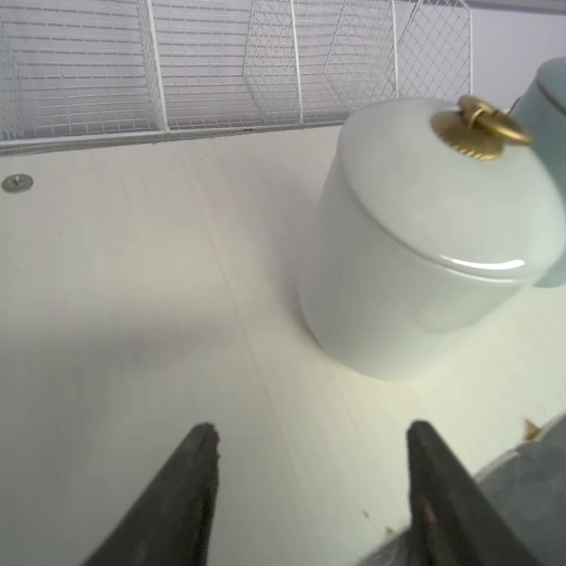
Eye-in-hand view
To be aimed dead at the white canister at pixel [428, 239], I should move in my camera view up.
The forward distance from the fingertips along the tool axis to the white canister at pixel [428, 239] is 0.02 metres.
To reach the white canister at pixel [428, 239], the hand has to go right.
